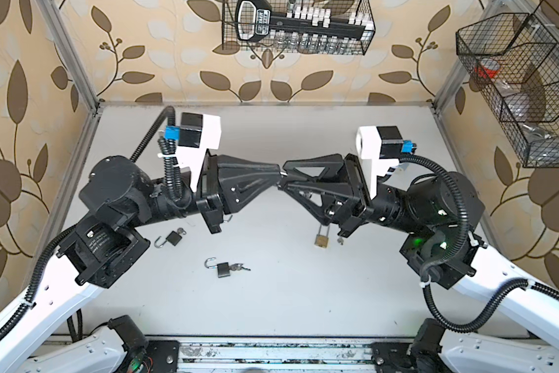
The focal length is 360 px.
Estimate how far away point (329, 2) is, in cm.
96.8
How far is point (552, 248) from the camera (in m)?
0.81
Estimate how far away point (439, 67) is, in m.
1.15
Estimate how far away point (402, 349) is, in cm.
75.9
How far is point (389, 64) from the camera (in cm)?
113.1
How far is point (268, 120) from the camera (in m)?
1.23
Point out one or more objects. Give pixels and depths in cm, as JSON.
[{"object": "red cap in basket", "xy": [488, 68], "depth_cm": 89.0}, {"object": "black padlock", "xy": [174, 237], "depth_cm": 93.4}, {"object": "black tool rack in basket", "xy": [255, 21], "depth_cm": 86.6}]
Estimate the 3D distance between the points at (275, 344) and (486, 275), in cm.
48.3
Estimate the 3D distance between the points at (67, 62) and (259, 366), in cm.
98.1
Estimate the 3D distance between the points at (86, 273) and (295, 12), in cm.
68.3
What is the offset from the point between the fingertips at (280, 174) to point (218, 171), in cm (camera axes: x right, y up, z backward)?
-8.0, 0.5, 1.8
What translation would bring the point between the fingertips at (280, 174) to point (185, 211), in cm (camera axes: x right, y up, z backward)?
-12.2, -4.6, 1.1
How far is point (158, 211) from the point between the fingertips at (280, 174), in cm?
16.3
